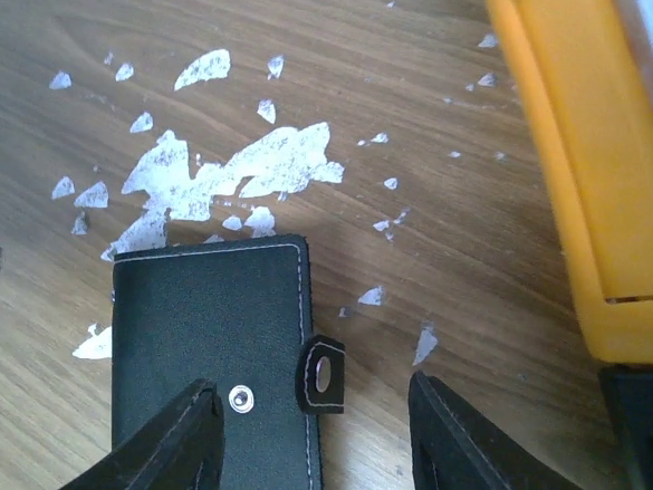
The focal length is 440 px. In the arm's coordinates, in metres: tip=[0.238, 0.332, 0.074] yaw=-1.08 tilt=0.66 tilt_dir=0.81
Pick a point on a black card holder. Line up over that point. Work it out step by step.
Black card holder: pixel (217, 313)
Spot straight below the gripper: (357, 373)
Offset right in the image: about -0.043 m
Offset up in the image: about 0.022 m
Image right, in the arm's axes = (cos(yaw), sin(yaw)) = (cos(-1.08), sin(-1.08)) = (0.471, -0.882)
Image up, in the arm's axes = (-sin(yaw), cos(yaw)) = (0.882, 0.471)
Move = offset right * image right + offset up * image up = -0.043 * (0.471, -0.882) + 0.022 * (0.882, 0.471) = (-0.001, 0.048) m
New position = tip + move = (0.238, 0.332) + (-0.001, 0.048) = (0.237, 0.380) m
Length of the move = sqrt((-0.001)^2 + 0.048^2) = 0.048 m
Already lined up (within 0.02 m)? 0.048 >= 0.02, so no
